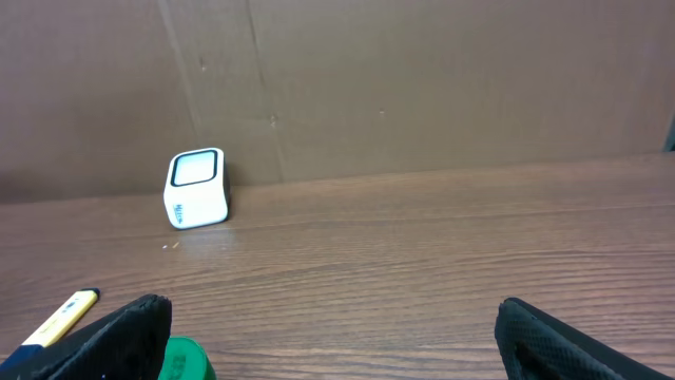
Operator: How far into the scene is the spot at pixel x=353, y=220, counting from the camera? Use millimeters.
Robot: approx. 495 mm
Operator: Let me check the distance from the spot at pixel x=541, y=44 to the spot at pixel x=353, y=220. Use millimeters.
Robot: approx. 389 mm
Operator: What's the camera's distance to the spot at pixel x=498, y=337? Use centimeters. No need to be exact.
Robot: approx. 9 cm
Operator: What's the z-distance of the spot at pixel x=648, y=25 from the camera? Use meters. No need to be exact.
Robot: approx. 0.49 m
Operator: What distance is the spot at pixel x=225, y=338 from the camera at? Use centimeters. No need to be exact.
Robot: approx. 33 cm
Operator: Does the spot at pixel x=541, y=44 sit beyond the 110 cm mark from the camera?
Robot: no
